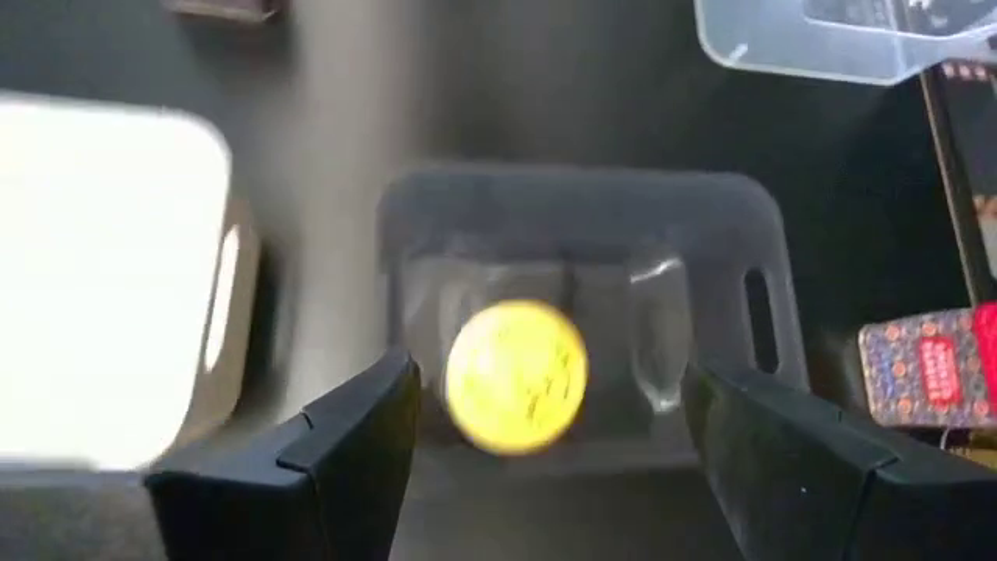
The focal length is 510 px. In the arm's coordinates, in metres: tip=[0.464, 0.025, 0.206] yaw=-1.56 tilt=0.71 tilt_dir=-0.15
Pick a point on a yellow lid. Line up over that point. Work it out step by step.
Yellow lid: pixel (517, 376)
Where the gripper would land: (505, 410)
Gap right in the picture ≈ 0.004 m
Gap up in the picture ≈ 0.012 m
Picture right, in the arm's axes = (cos(yaw), sin(yaw)) = (cos(-1.56), sin(-1.56)) = (0.011, -1.000)
Picture up, in the arm's axes = (-sin(yaw), cos(yaw)) = (1.000, 0.011)
Move = gap right * picture right + gap up * picture up = 0.004 * (0.011, -1.000) + 0.012 * (1.000, 0.011) = (0.012, -0.004) m
Goal = tip + move = (0.464, 0.025) + (0.012, -0.004) = (0.476, 0.021) m
Distance to move = sqrt(0.012^2 + (-0.004)^2) = 0.013 m
Lined up before the move (within 0.02 m)? 0.013 < 0.02, so yes
